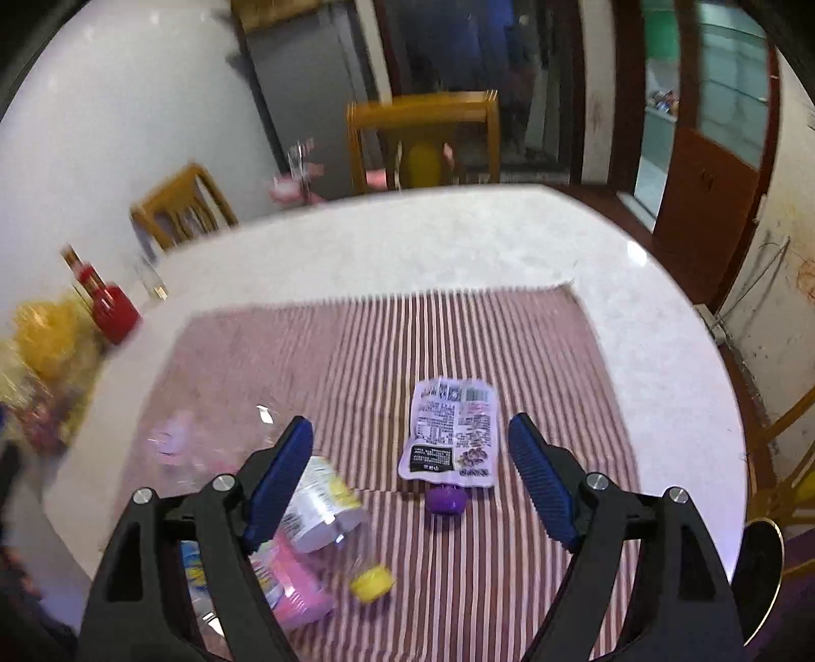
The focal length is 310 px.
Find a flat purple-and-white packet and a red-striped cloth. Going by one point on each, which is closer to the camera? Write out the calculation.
Flat purple-and-white packet: pixel (453, 428), depth ≈ 24.9 cm
Red-striped cloth: pixel (510, 335), depth ≈ 32.6 cm
Depths: 24.9 < 32.6
Closer: flat purple-and-white packet
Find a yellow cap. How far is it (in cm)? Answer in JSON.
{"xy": [372, 583], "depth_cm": 15.6}
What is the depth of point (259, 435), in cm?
28.5
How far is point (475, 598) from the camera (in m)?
0.166
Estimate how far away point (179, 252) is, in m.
0.680
